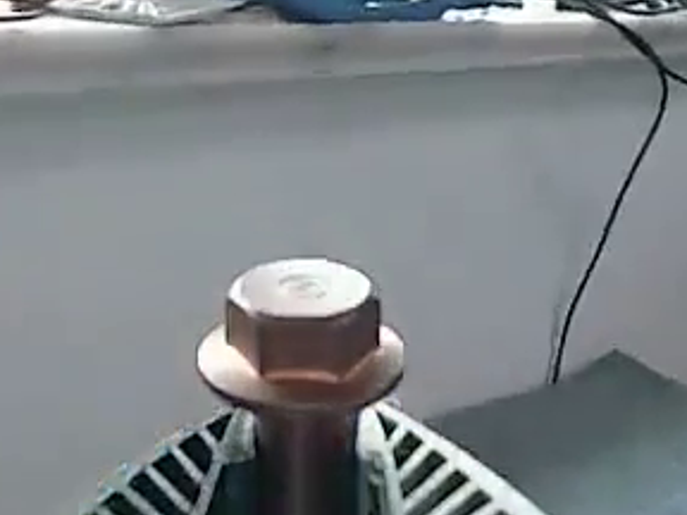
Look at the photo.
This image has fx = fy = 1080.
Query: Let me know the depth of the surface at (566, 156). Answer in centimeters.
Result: About 77.0 centimeters.
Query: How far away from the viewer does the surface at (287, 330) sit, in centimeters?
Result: About 12.2 centimeters.
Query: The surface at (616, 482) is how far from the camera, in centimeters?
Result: About 65.1 centimeters.
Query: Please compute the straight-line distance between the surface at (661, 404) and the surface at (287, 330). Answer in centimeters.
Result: About 69.2 centimeters.
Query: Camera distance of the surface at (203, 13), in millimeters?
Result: About 526 millimeters.
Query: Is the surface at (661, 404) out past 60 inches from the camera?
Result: Nope.
